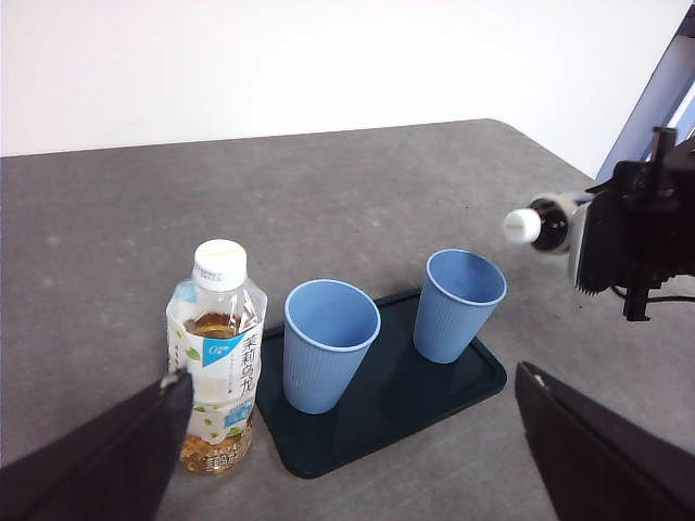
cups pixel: (463, 305)
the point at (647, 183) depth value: 0.378 meters.
